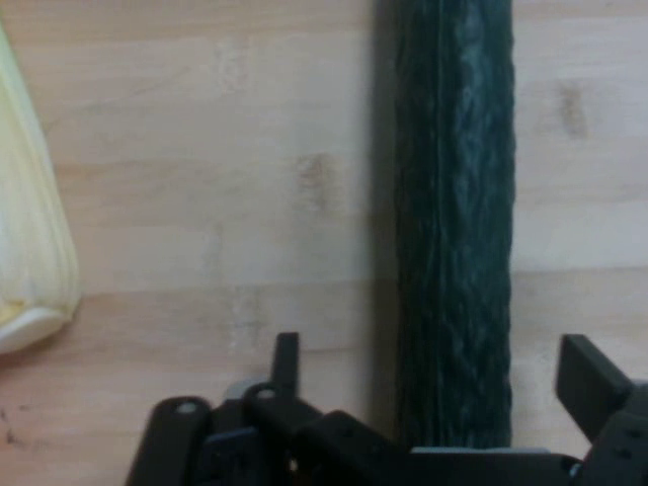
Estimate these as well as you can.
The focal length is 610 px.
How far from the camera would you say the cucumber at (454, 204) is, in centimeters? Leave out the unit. 18.5
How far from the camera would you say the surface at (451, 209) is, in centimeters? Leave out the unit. 18.5
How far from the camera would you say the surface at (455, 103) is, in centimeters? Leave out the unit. 18.8
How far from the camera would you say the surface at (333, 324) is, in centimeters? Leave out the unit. 22.2
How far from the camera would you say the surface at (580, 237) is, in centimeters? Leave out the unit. 22.7
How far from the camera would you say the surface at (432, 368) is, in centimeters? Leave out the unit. 18.2
